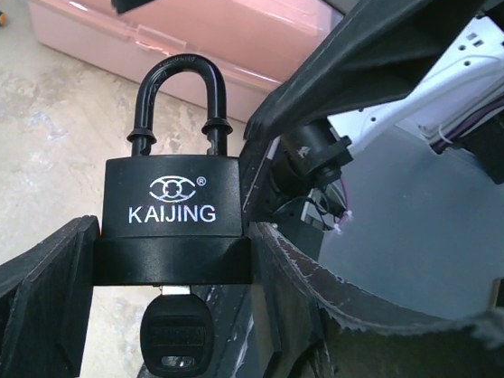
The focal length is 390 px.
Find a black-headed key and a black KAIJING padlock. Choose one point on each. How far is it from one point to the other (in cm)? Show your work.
Black-headed key: pixel (172, 333), depth ≈ 13.8 cm
Black KAIJING padlock: pixel (172, 203), depth ≈ 13.7 cm
Gap in the image plane ≈ 4.6 cm
Depth gap = 13.8 − 13.7 = 0.1 cm
Total distance = √(gap in the image plane² + depth gap²) = √(4.6² + 0.1²) = 4.6 cm
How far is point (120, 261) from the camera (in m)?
0.133
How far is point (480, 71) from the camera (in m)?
0.408
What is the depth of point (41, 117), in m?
0.554
